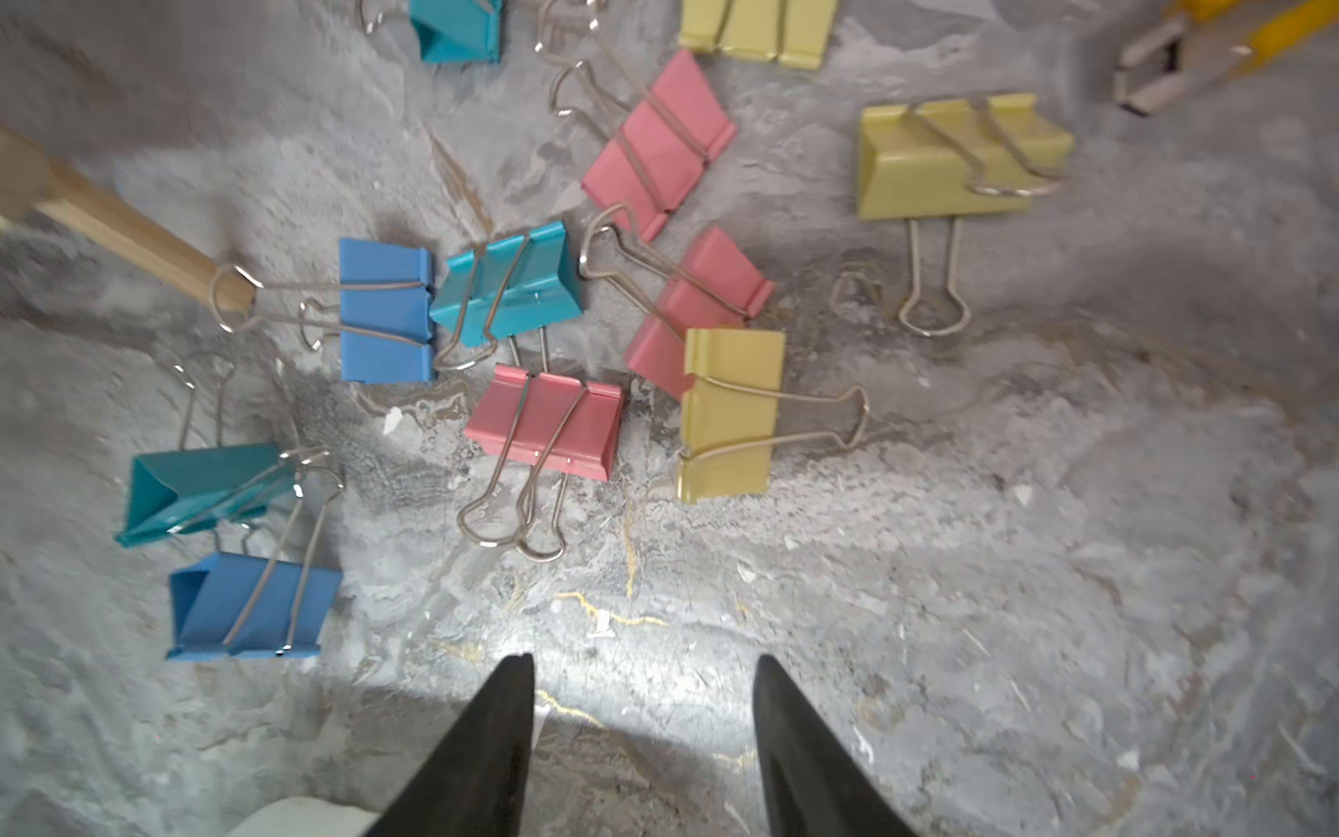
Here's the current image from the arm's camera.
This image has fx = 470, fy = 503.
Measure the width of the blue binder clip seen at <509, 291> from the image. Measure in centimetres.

3.4

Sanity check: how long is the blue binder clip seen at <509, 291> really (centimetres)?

5.7

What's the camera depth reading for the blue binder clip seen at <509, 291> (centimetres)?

16.6

